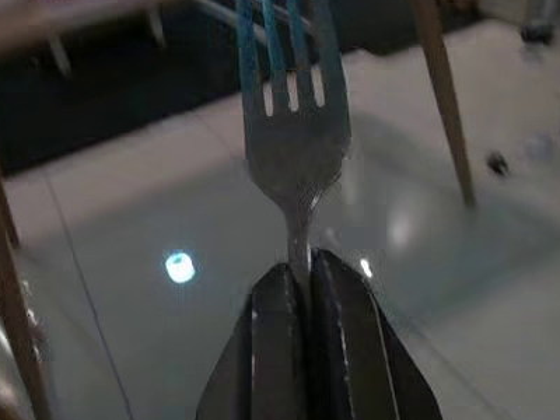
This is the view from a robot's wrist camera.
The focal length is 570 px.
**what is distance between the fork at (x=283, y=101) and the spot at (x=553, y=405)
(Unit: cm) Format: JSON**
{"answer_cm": 96.2}

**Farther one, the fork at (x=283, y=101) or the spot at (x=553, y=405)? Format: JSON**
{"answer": "spot at (x=553, y=405)"}

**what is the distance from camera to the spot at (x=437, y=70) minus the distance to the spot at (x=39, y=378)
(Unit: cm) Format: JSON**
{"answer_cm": 21.4}

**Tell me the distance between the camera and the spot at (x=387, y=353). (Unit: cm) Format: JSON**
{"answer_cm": 7.8}

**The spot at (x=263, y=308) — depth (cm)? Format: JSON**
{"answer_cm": 8.6}

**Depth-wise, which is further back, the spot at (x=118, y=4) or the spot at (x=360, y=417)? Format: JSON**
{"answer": "spot at (x=118, y=4)"}

